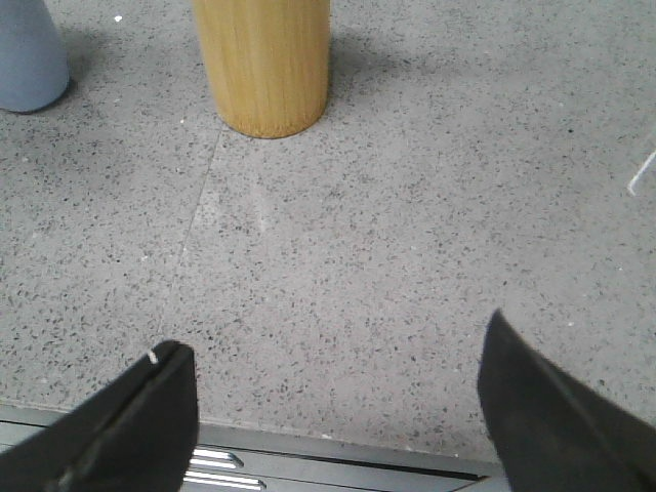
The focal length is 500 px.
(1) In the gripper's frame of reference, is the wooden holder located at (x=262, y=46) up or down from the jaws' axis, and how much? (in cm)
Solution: up 7.0
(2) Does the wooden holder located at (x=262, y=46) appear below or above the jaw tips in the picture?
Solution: above
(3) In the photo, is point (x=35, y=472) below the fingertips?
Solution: yes
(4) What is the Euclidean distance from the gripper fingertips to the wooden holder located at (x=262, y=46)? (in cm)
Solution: 21.3
